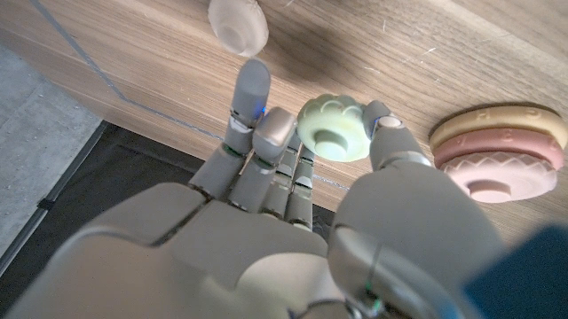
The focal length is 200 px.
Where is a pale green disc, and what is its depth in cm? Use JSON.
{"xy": [333, 130], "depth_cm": 13.3}
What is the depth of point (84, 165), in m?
0.614
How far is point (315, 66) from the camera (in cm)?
19.4
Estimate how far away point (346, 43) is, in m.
0.165
